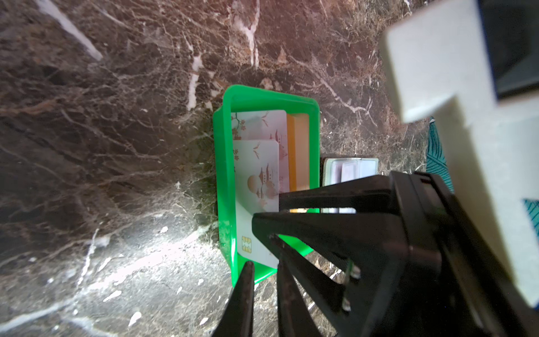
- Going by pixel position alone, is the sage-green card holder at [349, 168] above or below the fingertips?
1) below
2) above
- 2) above
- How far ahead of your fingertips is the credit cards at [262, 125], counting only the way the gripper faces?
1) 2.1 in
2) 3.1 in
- 2) 3.1 in
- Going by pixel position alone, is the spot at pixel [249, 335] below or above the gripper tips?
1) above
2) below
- 2) below
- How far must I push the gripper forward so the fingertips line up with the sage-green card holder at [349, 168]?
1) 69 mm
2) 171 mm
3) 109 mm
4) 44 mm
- 2) 171 mm
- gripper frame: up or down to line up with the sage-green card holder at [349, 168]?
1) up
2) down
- 2) down
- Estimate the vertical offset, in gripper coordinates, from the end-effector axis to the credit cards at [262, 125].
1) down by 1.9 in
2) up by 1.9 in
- 2) up by 1.9 in
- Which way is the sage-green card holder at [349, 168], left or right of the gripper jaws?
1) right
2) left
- 1) right
